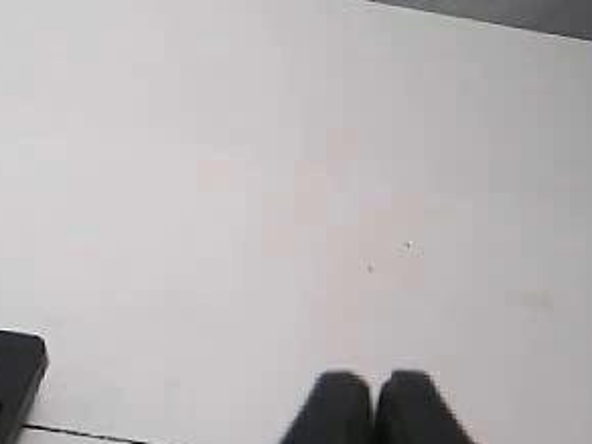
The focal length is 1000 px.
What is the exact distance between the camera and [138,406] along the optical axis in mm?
347

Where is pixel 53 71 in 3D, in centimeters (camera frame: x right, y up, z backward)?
(-12.4, 7.7, -52.4)

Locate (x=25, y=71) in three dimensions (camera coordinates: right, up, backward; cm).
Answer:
(-13.7, 7.7, -52.0)

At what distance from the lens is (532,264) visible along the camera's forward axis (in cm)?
43.9

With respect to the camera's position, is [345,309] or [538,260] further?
[538,260]

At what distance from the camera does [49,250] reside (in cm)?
40.8

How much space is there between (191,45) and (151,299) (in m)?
0.22

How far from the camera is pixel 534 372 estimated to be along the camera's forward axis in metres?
0.38

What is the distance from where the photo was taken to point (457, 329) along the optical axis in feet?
1.30

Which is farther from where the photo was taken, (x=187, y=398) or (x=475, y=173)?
(x=475, y=173)

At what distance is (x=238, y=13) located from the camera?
0.61 m

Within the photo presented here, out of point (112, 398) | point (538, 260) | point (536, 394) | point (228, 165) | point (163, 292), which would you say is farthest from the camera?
point (228, 165)

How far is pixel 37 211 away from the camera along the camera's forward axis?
428 millimetres

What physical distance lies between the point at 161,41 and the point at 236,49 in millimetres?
42

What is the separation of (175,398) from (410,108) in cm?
25.1

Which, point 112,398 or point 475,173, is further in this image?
point 475,173

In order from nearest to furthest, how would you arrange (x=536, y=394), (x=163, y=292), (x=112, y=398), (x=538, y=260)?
(x=112, y=398)
(x=536, y=394)
(x=163, y=292)
(x=538, y=260)

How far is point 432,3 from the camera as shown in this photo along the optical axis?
0.92 metres

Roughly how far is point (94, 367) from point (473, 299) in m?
0.16

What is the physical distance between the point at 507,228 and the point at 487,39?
0.688 ft

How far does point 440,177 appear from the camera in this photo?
48.9 centimetres

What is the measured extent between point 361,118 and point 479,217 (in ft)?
0.32

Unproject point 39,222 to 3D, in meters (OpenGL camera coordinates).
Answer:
(-0.106, 0.000, -0.422)
